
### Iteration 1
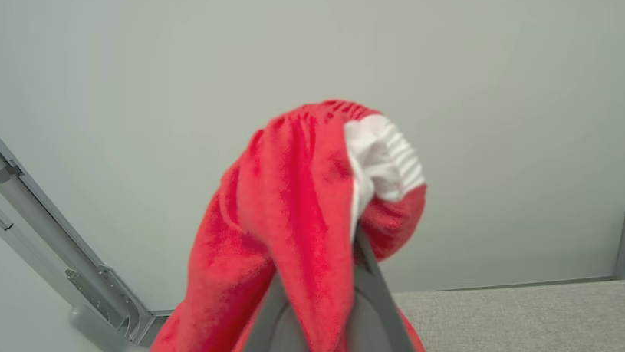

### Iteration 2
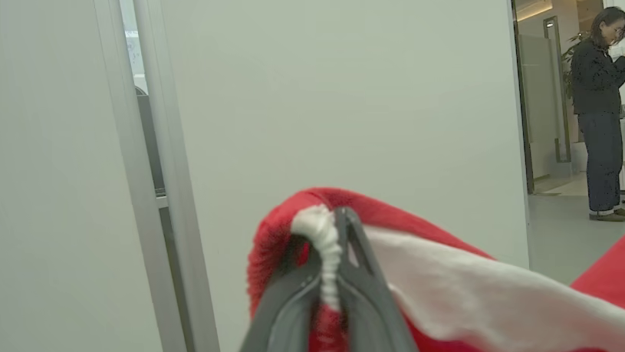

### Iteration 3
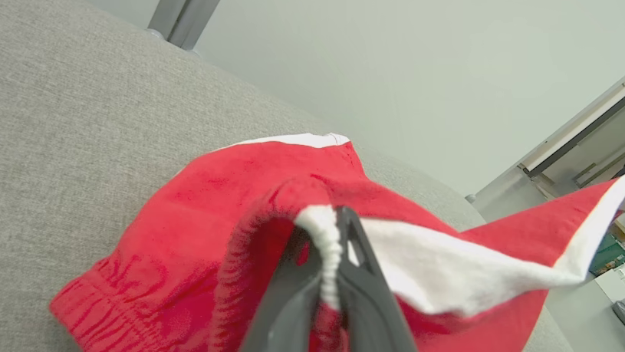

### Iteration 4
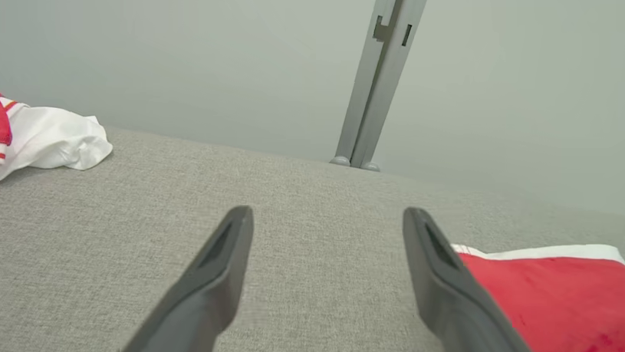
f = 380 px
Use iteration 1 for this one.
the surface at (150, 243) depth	0.719 m.
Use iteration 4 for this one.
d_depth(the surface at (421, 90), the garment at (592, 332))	0.488 m.
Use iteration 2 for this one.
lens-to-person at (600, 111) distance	2.613 m.
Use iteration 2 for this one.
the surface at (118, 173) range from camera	0.506 m.
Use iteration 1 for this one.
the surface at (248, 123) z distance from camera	0.539 m.
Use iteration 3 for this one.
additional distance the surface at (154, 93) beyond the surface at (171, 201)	0.080 m.
